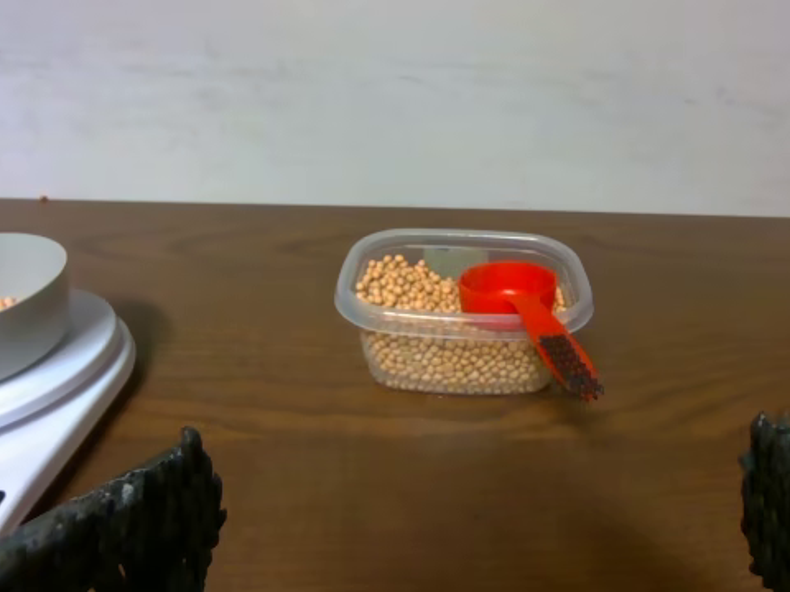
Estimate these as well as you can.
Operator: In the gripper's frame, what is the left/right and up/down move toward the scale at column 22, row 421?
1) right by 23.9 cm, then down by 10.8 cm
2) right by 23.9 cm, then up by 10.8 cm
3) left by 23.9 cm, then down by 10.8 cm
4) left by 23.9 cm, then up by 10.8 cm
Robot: 3)
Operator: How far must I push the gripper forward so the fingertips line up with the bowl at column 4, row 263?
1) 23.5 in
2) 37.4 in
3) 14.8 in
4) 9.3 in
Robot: 4)
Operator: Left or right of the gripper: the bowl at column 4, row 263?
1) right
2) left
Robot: 2)
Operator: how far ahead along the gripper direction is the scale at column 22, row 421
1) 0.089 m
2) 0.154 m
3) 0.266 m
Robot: 2)
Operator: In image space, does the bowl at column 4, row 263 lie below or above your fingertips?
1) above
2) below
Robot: 1)
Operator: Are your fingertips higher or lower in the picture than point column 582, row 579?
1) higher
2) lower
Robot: 1)
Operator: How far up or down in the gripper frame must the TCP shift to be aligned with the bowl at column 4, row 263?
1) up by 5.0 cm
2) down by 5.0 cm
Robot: 2)
